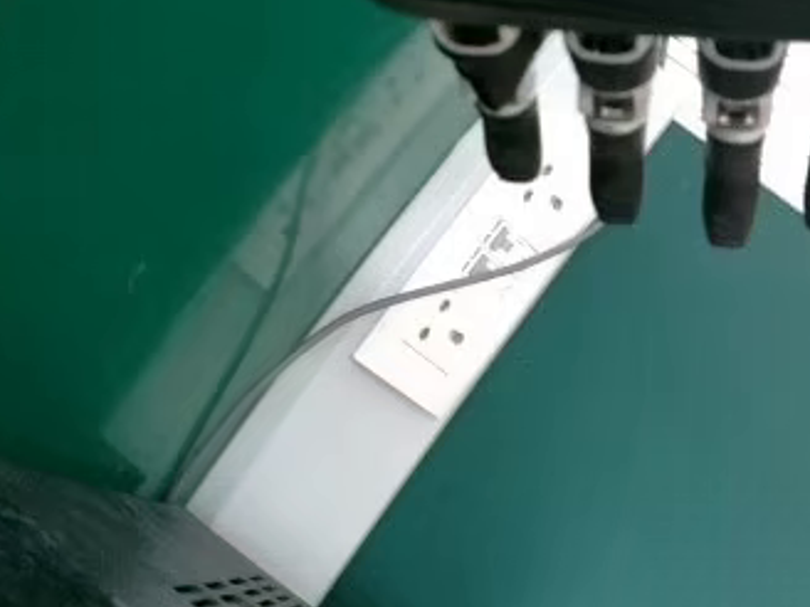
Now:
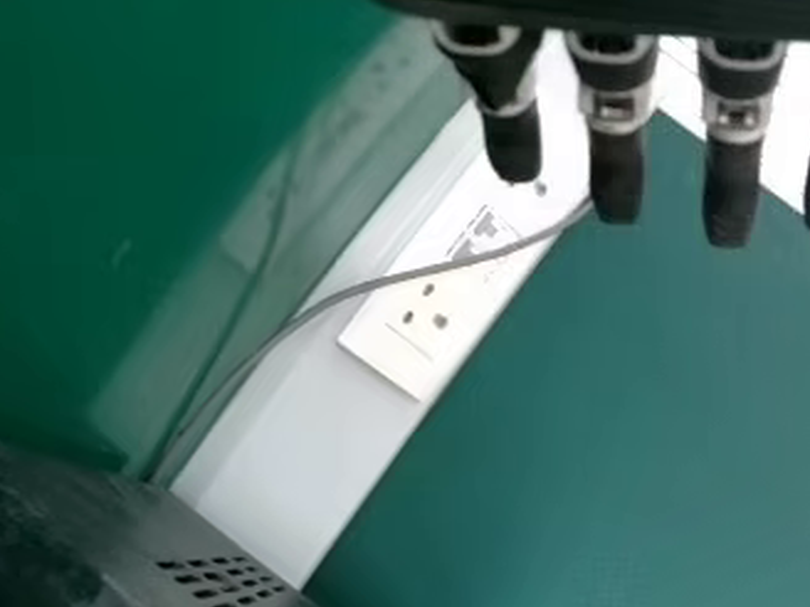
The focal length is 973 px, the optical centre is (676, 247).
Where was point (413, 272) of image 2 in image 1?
[429, 288]
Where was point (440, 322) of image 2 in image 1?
[456, 337]
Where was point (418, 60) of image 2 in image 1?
[432, 74]
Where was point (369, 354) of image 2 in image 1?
[385, 370]
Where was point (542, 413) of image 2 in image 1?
[559, 427]
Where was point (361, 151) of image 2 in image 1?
[376, 167]
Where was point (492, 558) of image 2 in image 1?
[510, 573]
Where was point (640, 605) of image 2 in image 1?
out of view
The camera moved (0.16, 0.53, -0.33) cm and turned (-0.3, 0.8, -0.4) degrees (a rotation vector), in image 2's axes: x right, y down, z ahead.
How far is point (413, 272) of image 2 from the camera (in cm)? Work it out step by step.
Same point in image 1: (429, 288)
Lens distortion: small
Corrected for the turn = (429, 288) rotated by (0.3, -0.8, 0.4) degrees = (414, 281)
Parallax in y = 281 − 272 = 9 px, too small to triangulate
Depth by eye ≈ 57.1 cm
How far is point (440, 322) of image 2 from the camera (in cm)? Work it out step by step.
Same point in image 1: (456, 337)
Lens distortion: small
Corrected for the turn = (456, 337) rotated by (0.3, -0.8, 0.4) degrees = (441, 331)
Parallax in y = 331 − 322 = 9 px, too small to triangulate
Depth by eye ≈ 59.3 cm
